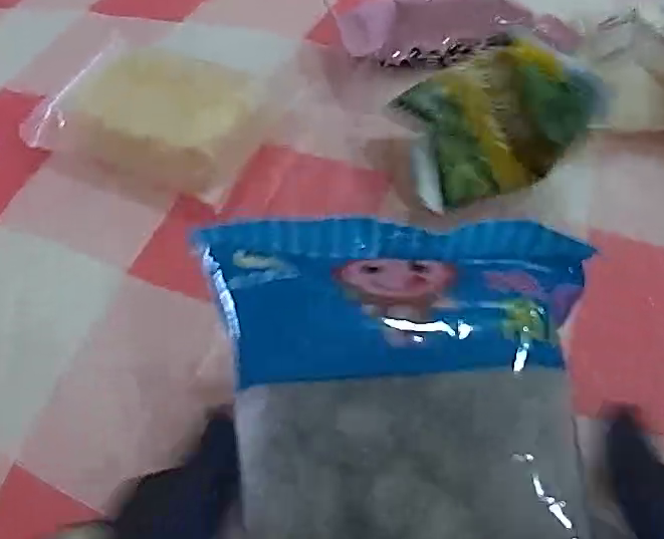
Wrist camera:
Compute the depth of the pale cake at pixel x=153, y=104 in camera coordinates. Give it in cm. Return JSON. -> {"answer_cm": 17.3}
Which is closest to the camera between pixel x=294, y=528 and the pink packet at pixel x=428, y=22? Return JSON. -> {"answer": "pixel x=294, y=528"}
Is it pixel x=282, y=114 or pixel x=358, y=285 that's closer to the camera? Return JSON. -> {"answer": "pixel x=358, y=285"}
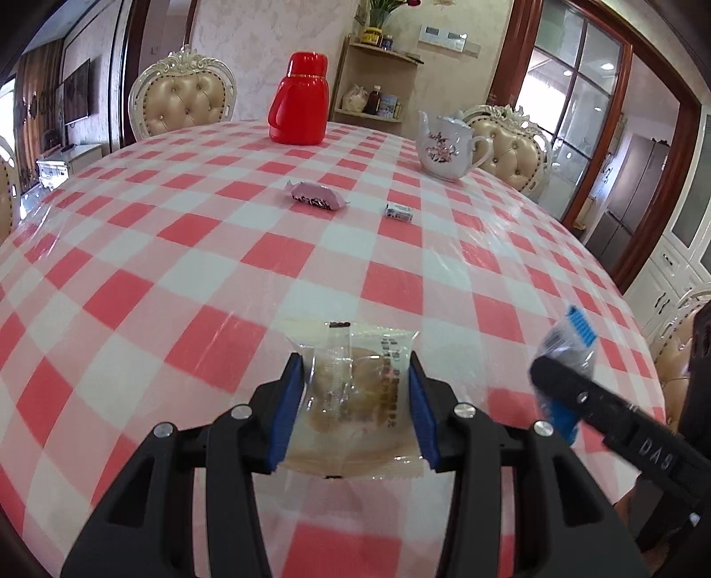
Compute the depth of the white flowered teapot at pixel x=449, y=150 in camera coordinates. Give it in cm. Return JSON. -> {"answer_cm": 50.6}
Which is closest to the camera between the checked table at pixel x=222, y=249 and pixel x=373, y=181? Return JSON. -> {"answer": "checked table at pixel x=222, y=249"}
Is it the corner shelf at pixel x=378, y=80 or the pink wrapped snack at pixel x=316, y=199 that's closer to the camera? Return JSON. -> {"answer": "pink wrapped snack"}
